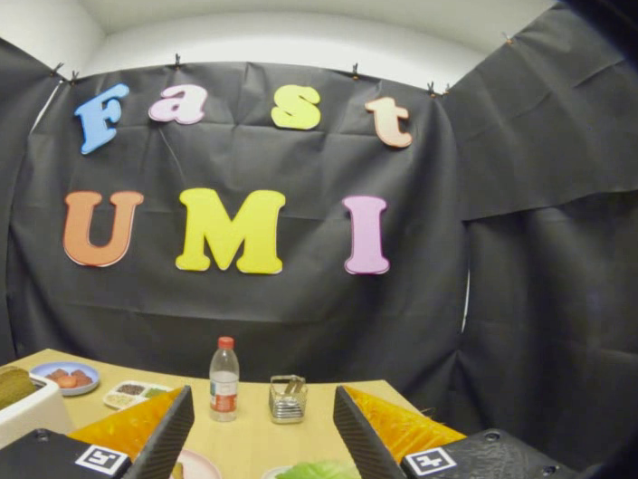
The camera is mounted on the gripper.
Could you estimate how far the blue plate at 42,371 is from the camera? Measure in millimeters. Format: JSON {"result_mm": 417}
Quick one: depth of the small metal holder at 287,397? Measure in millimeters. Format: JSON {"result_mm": 543}
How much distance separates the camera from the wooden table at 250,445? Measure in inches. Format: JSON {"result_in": 16.2}
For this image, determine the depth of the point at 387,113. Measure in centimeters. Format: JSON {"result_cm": 111.7}
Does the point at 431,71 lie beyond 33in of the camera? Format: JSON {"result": true}
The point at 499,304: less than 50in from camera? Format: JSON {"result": true}
